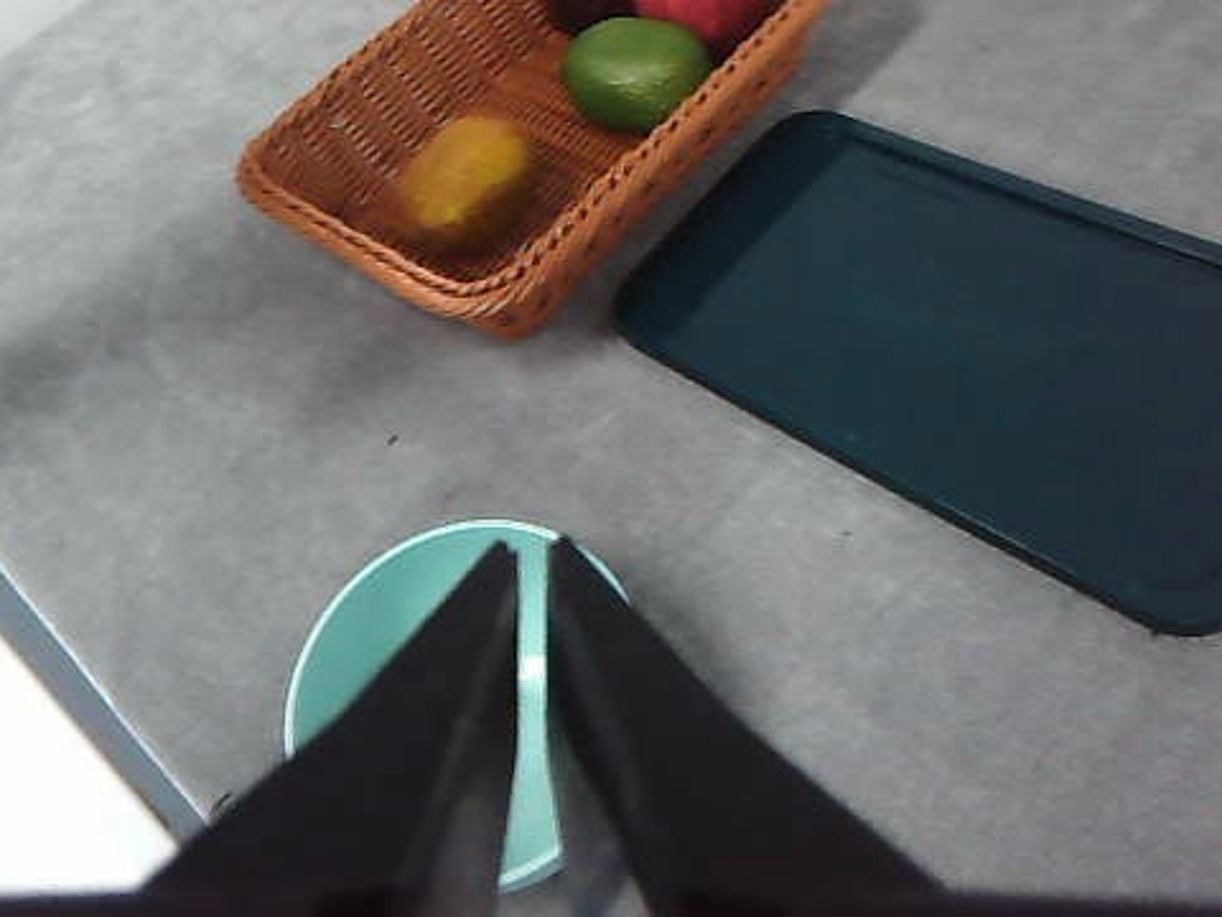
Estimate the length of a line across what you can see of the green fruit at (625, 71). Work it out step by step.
Actual size ≈ 5.9 cm
Edges: (584, 110), (676, 25)
Size in the image = √((676 - 584)² + (110 - 25)²) = 125 px
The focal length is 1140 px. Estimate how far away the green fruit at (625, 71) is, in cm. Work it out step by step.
Depth = focal length · actual size / size in the image = 1140 · 5.9 / 125 = 53.8 cm
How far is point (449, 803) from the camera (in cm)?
7.8
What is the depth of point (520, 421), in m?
0.496
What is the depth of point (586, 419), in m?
0.489
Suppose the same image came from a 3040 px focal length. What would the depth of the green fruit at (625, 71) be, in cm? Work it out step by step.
Depth = focal length · actual size / size in the image = 3040 · 5.9 / 125 = 143.5 cm
